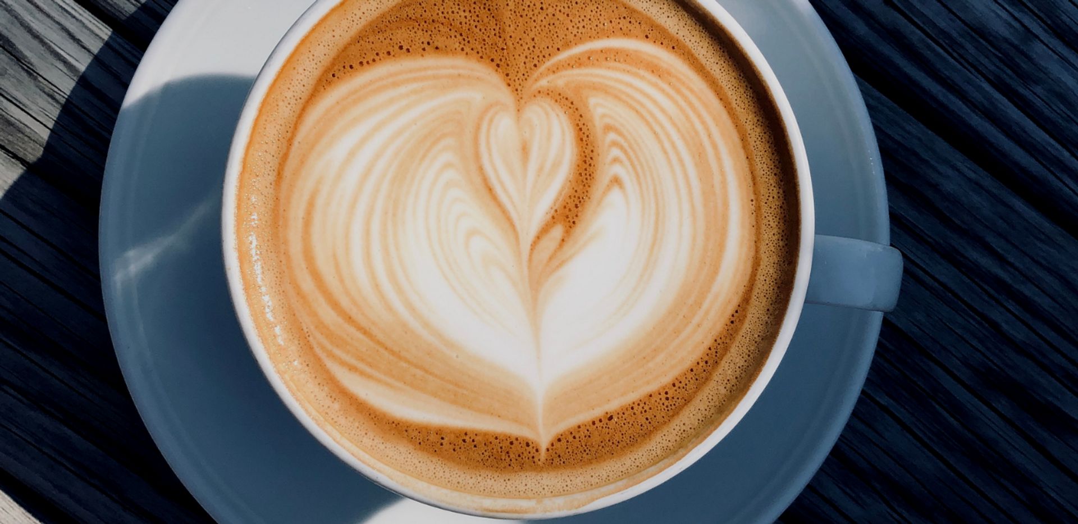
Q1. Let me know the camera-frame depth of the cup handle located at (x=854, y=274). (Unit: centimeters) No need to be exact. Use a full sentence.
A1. Looking through the camera, the cup handle located at (x=854, y=274) is about 18 cm away.

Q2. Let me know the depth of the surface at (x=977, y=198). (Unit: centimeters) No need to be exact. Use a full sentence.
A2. Looking through the camera, the surface at (x=977, y=198) is about 25 cm away.

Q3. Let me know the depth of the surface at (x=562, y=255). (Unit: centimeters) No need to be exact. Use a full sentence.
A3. Looking through the camera, the surface at (x=562, y=255) is about 19 cm away.

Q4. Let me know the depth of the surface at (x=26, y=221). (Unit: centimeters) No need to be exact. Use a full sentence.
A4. Looking through the camera, the surface at (x=26, y=221) is about 23 cm away.

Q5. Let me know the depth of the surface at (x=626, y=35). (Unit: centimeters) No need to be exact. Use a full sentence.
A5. Looking through the camera, the surface at (x=626, y=35) is about 19 cm away.

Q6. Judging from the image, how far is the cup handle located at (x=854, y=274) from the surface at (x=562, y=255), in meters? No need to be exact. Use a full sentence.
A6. The 3D distance between the cup handle located at (x=854, y=274) and the surface at (x=562, y=255) comes to 0.05 m.

